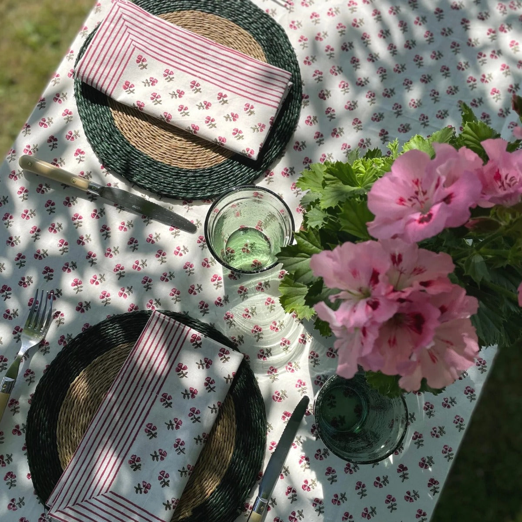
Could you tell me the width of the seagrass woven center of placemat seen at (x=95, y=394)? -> 19.7 cm.
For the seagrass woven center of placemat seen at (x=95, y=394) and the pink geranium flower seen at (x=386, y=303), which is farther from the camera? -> The seagrass woven center of placemat.
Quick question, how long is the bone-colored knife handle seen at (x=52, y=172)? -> 8.7 cm.
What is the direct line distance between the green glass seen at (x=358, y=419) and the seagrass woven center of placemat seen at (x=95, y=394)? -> 29.9 cm.
